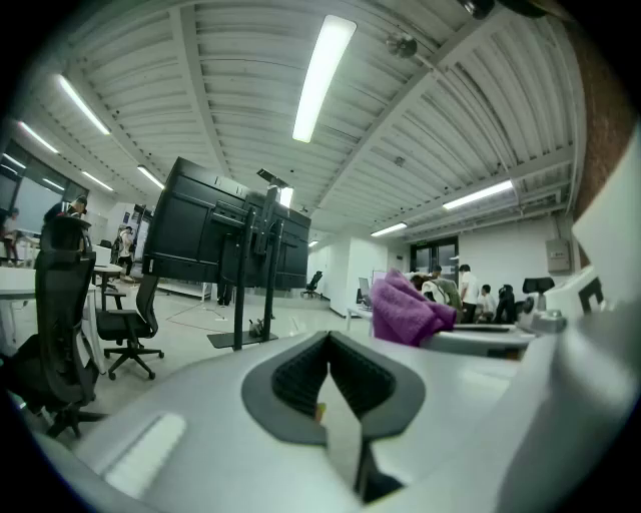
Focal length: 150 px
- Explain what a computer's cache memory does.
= It keeps frequently used data close to the processor so it can be accessed faster.
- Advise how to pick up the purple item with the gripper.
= Pinch a raised fold gently, then lift slowly.
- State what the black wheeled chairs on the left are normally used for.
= They are used for sitting at a desk and rolling around easily.
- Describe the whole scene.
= A wide fisheye view shows a bright indoor workspace with a white beamed ceiling and long strip lights. A gripper sits over a pale surface in the foreground, with black office chairs on the left and a large display on a stand seen from behind. Several people are in the background, and a purple item lies to the right of the gripper.
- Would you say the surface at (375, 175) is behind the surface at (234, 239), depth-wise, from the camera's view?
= Yes
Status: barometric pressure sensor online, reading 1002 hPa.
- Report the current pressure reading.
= 1002 hPa
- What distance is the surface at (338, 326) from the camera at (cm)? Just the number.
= 333
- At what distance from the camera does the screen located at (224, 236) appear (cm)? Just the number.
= 82
